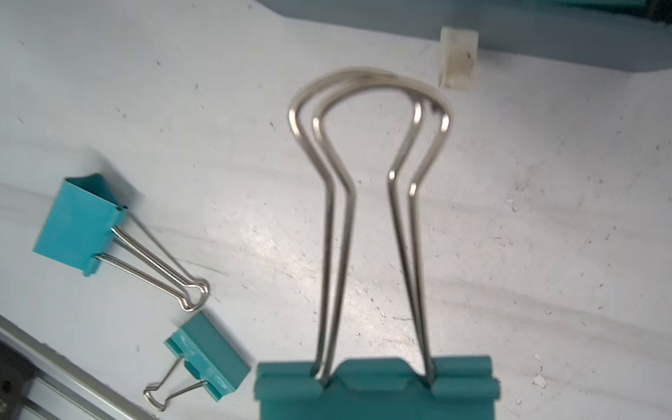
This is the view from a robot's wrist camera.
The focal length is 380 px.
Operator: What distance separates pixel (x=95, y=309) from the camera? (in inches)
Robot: Approximately 10.5 inches.
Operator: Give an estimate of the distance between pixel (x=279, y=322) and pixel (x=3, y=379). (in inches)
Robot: Straight line: 8.0 inches.
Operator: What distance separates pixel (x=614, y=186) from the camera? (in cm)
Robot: Close to 18.4 centimeters.
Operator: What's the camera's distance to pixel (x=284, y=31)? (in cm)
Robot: Around 20.8 centimeters.
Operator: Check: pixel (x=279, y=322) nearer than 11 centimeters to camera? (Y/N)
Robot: N
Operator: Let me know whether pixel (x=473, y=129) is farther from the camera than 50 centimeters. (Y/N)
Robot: N
